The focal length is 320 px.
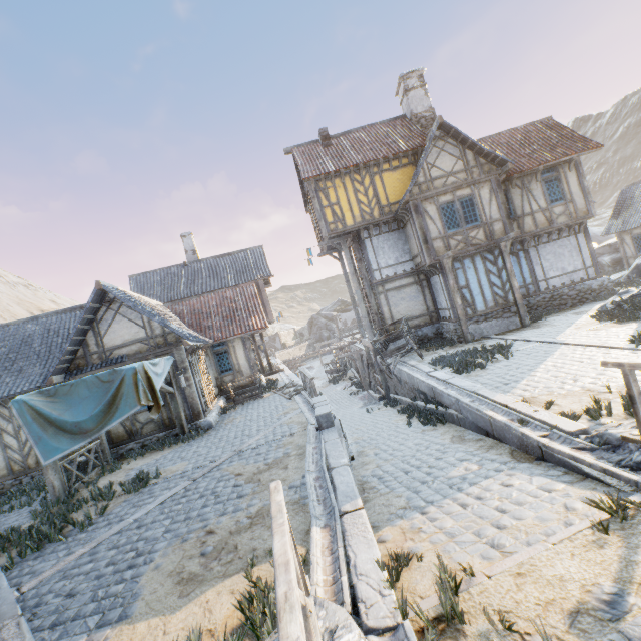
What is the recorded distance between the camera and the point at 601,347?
28.5ft

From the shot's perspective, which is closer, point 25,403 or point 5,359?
point 25,403

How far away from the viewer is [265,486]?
628 cm

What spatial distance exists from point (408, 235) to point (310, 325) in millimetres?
48807

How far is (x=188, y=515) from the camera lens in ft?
19.7

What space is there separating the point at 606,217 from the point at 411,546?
89510 mm

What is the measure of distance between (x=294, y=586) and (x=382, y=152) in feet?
59.6

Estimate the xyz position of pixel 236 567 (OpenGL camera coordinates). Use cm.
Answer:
(-110, -325, -421)

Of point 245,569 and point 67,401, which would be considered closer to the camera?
point 245,569

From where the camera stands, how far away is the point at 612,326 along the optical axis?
10.5 metres

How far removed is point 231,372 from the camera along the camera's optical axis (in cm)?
1778

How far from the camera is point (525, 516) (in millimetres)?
3748

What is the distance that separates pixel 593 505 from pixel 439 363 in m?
8.86

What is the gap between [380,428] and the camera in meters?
11.3

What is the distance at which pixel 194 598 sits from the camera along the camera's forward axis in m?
3.89

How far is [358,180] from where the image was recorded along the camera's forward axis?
16625 mm

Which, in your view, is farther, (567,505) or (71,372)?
(71,372)

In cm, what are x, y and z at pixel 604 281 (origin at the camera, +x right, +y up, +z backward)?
(1406, 191, -1588)

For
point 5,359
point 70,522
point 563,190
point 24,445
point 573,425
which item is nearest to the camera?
point 573,425

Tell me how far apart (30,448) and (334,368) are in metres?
23.5

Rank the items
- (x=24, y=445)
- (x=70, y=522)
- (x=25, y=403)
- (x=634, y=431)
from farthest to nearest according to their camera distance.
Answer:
1. (x=24, y=445)
2. (x=25, y=403)
3. (x=70, y=522)
4. (x=634, y=431)

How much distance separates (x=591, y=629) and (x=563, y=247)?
18.2m

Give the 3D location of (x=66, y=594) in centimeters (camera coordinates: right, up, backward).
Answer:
(-371, -401, -469)
